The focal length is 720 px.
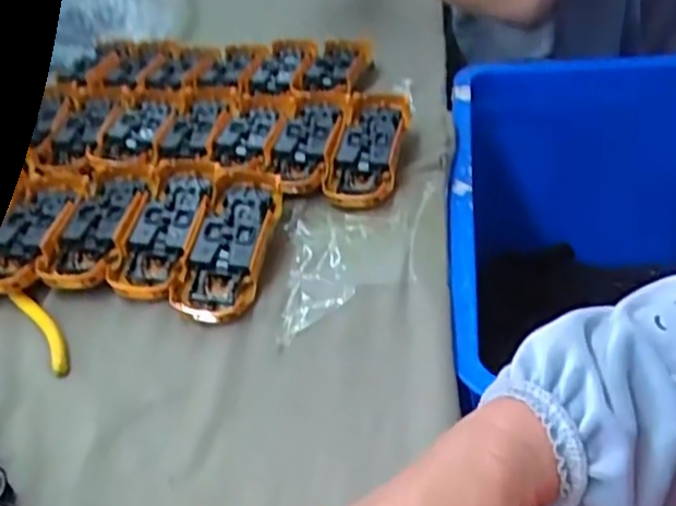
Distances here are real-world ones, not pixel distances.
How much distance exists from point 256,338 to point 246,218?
0.10 metres

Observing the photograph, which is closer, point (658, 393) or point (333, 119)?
point (658, 393)

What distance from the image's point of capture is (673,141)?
947 mm

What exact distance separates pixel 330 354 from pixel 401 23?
0.54m

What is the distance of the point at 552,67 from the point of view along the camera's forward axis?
0.79 m

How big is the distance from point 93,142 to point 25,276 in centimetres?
18.3

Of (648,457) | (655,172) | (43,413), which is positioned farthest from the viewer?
(655,172)

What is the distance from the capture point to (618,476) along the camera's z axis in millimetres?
277

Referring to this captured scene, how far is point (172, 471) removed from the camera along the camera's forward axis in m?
0.40

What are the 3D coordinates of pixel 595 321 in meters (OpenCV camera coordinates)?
(0.126, 0.033, 0.352)

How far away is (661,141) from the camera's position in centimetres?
94.4

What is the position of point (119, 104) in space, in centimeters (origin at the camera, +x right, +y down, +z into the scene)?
(-20.9, -14.2, 68.9)

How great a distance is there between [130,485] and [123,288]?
0.519 ft

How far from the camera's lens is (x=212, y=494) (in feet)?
1.26

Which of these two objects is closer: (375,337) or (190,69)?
(375,337)

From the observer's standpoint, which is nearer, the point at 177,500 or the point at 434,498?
the point at 434,498

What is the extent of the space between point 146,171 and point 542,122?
0.53 m

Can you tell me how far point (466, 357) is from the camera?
45.6cm

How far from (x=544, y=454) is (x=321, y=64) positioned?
1.789 ft

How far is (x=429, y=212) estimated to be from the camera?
566 millimetres

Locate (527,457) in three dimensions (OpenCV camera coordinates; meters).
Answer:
(0.073, 0.079, 0.280)

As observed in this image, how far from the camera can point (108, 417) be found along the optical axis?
1.396 ft

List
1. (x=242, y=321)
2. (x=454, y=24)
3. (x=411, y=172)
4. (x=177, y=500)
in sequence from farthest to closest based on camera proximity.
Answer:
(x=454, y=24), (x=411, y=172), (x=242, y=321), (x=177, y=500)
